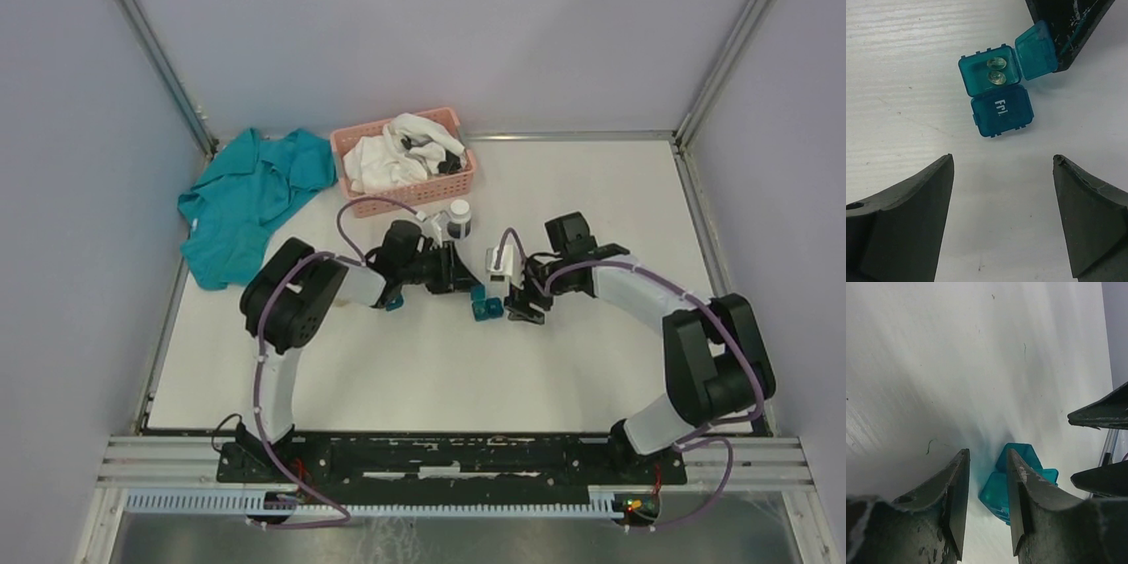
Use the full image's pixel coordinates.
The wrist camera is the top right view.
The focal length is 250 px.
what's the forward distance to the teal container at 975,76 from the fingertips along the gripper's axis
Estimated 4.9 centimetres.
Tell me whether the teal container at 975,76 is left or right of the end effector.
Hmm, left.
